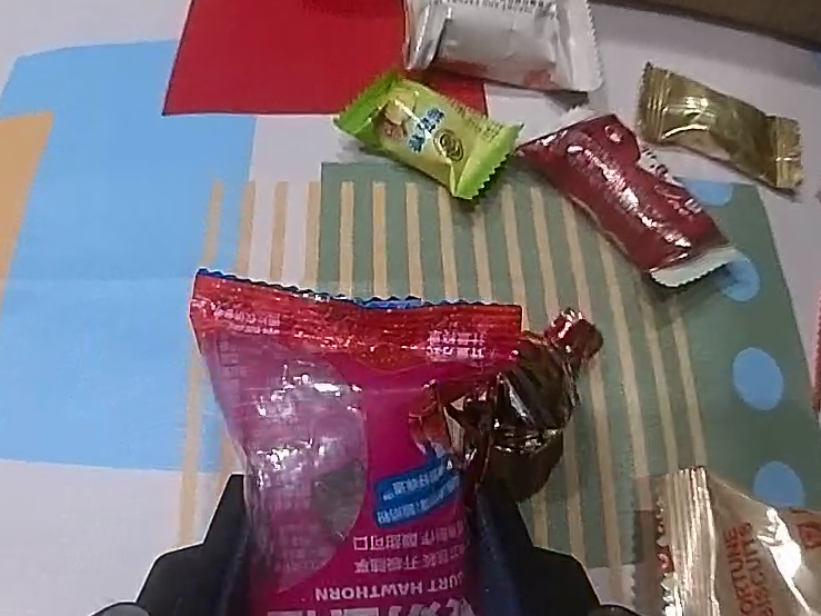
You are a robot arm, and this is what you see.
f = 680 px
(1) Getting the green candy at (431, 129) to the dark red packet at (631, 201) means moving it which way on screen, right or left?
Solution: right
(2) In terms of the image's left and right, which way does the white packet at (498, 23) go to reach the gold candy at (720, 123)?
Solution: right
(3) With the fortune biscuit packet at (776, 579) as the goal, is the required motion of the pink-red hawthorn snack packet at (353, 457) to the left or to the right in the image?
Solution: right
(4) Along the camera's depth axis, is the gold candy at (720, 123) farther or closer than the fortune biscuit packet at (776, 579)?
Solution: farther
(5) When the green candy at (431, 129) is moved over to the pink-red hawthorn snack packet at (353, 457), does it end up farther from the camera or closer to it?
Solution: closer
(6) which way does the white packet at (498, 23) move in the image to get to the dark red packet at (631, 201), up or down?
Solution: down
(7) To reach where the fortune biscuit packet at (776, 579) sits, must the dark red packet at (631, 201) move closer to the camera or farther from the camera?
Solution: closer
